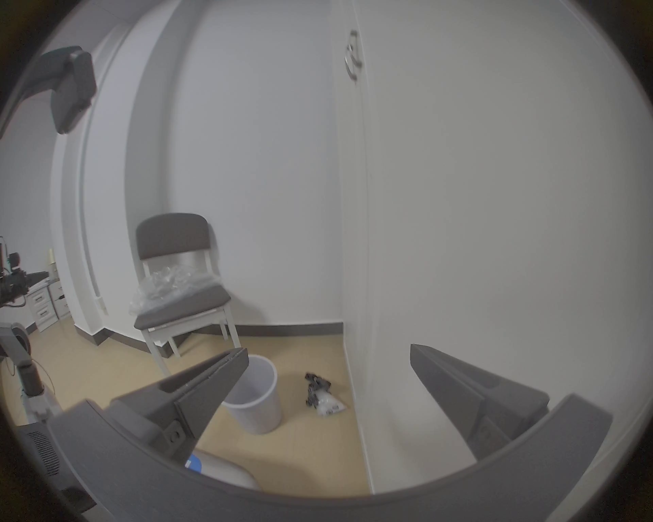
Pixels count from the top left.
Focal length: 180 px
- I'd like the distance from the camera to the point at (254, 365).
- 23.0 inches
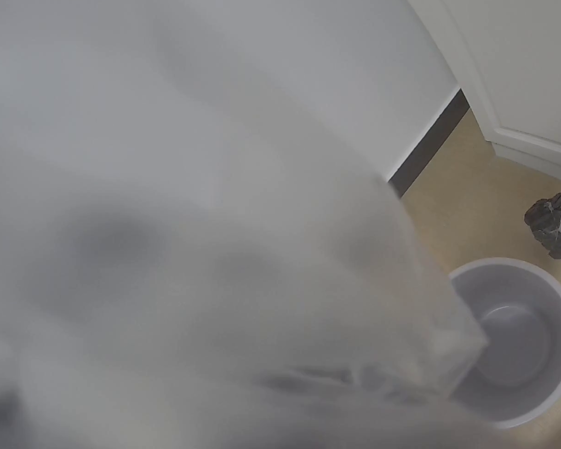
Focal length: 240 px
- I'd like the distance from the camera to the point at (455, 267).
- 19.0 inches
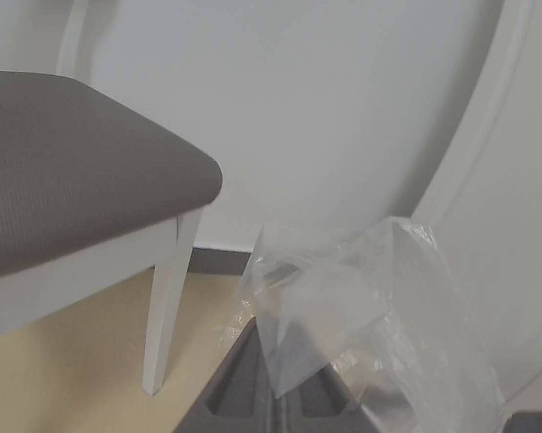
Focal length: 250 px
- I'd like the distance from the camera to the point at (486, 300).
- 14.0 inches
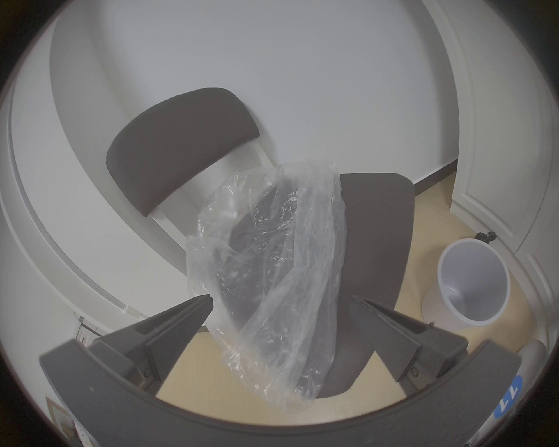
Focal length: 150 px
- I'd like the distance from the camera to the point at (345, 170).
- 22.2 inches
